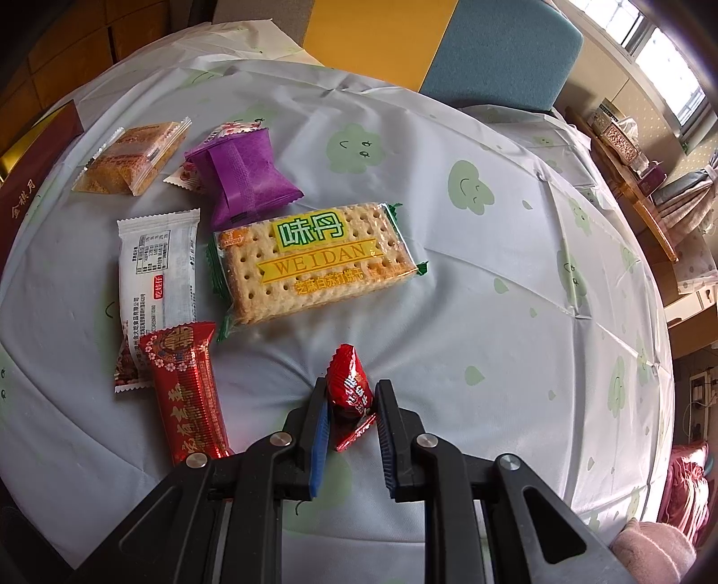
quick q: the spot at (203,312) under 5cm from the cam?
No.
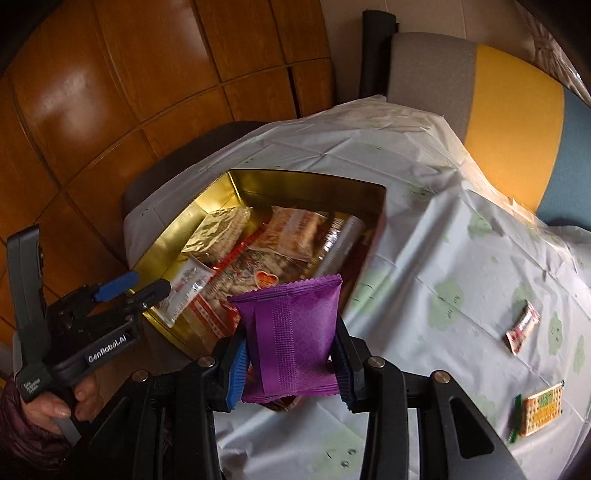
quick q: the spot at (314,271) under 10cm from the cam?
No.
